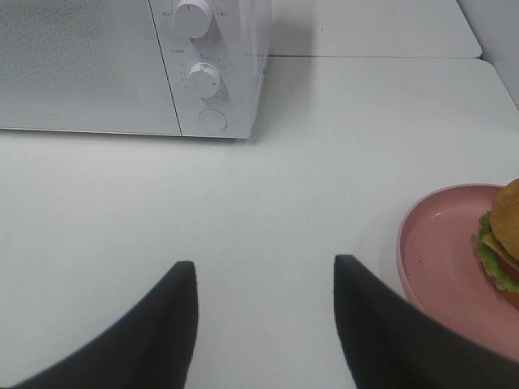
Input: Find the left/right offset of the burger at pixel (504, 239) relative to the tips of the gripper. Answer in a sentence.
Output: The left/right gap between the gripper fingers and the burger at pixel (504, 239) measures 214 millimeters right.
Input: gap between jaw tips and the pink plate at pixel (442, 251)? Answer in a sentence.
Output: The distance from the fingertips to the pink plate at pixel (442, 251) is 346 millimeters.
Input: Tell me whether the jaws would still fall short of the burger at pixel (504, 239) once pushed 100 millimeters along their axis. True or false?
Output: true
